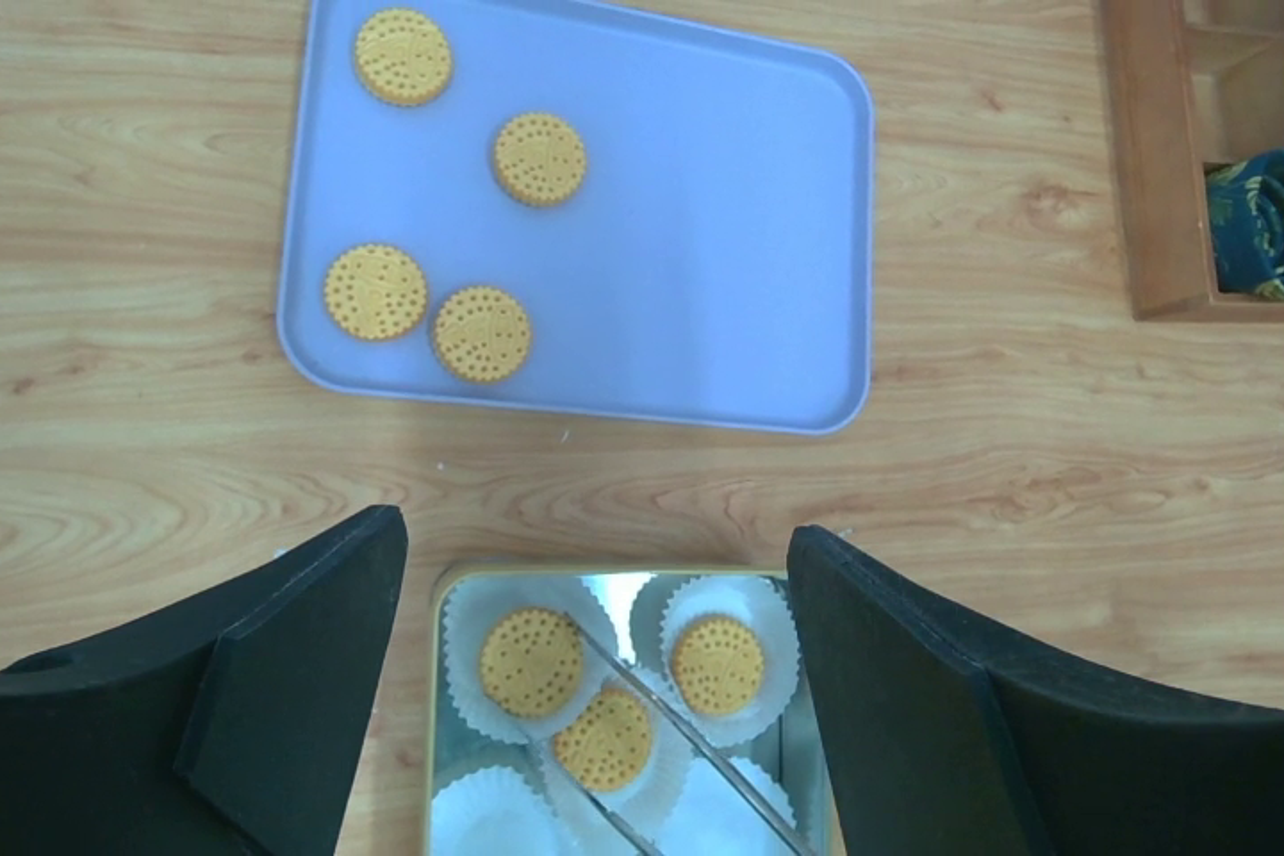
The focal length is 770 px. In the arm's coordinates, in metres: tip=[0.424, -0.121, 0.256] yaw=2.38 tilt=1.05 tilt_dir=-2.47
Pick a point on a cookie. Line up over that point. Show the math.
Cookie: pixel (402, 52)
Going straight down, the gripper lands at: (487, 546)
Offset right in the picture ≈ -0.055 m
Offset up in the picture ≈ 0.243 m
Picture right, in the arm's axes = (cos(yaw), sin(yaw)) = (cos(2.38), sin(2.38)) = (-0.724, 0.690)
Picture up, in the arm's axes = (-sin(yaw), cos(yaw)) = (-0.690, -0.724)
Move = offset right × picture right + offset up × picture up = -0.055 × (-0.724, 0.690) + 0.243 × (-0.690, -0.724) = (-0.128, -0.214) m
Target = tip + move = (0.424, -0.121) + (-0.128, -0.214) = (0.296, -0.335) m
Length of the move = √((-0.128)² + (-0.214)²) = 0.249 m
Lined up before the move (within 0.02 m)? 0.249 ≥ 0.02, so no
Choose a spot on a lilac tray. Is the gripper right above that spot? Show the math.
Lilac tray: pixel (691, 277)
Going straight down, the gripper lands at: (487, 546)
Offset right in the picture ≈ 0.103 m
Offset up in the picture ≈ 0.146 m
Picture right, in the arm's axes = (cos(yaw), sin(yaw)) = (cos(2.38), sin(2.38)) = (-0.724, 0.690)
Picture up, in the arm's axes = (-sin(yaw), cos(yaw)) = (-0.690, -0.724)
Move = offset right × picture right + offset up × picture up = 0.103 × (-0.724, 0.690) + 0.146 × (-0.690, -0.724) = (-0.175, -0.035) m
Target = tip + move = (0.424, -0.121) + (-0.175, -0.035) = (0.249, -0.156) m
Length of the move = √((-0.175)² + (-0.035)²) = 0.178 m
Lined up (within 0.02 m)? 0.178 ≥ 0.02, so no
